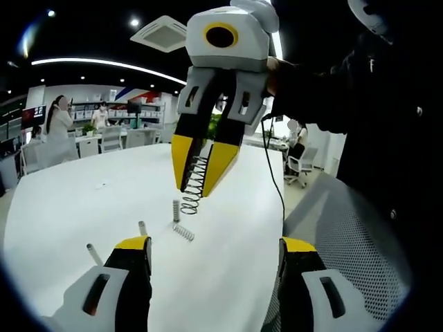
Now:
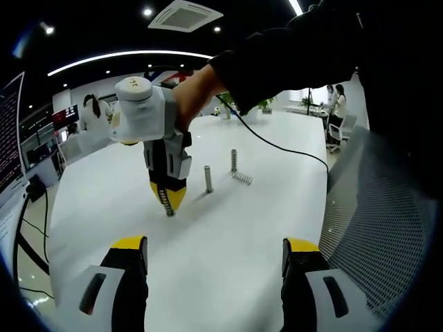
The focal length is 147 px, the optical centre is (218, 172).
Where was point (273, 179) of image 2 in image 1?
[220, 233]
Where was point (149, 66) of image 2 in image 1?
[122, 80]
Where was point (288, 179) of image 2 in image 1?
[237, 232]
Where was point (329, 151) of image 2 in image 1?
[286, 183]
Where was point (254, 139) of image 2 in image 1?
hidden
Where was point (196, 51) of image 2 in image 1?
[169, 73]
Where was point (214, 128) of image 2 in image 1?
[167, 160]
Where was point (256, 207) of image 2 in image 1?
[197, 270]
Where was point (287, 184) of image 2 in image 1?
[236, 239]
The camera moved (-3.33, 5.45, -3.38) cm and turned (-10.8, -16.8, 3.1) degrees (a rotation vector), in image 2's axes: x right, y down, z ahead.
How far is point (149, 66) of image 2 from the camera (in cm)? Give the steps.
In image 1: (122, 80)
Lens distortion: too large to triangulate
Depth by eye ≈ 405.5 cm
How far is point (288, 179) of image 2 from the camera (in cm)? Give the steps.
In image 1: (237, 232)
Lens distortion: too large to triangulate
Depth by eye ≈ 33.0 cm
